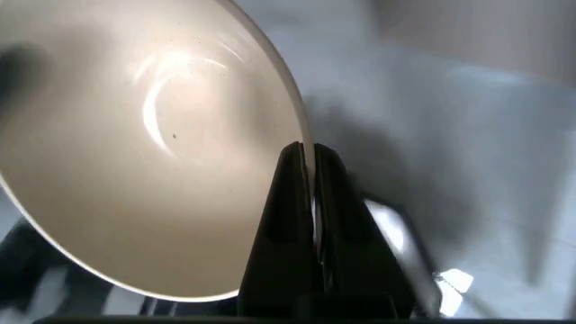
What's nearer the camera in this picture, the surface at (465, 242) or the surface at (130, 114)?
The surface at (130, 114) is in front.
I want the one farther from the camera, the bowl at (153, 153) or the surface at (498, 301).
The surface at (498, 301) sits farther back.
